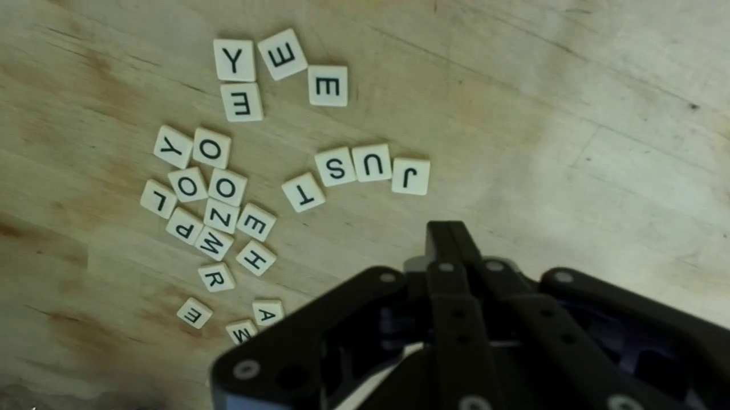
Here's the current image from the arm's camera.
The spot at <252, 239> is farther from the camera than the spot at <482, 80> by 6 centimetres.
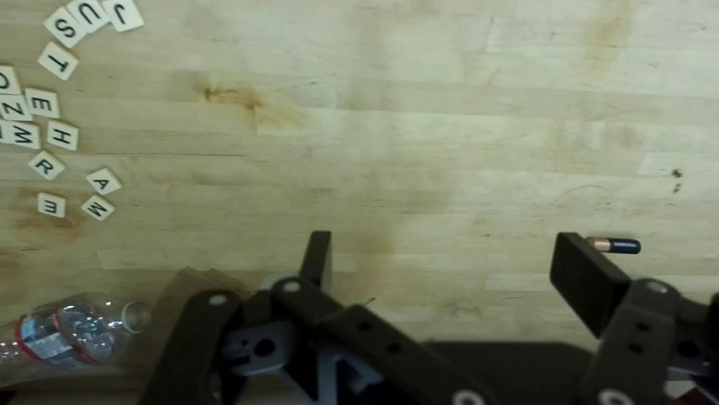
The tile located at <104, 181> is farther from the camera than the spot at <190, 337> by 23 centimetres.
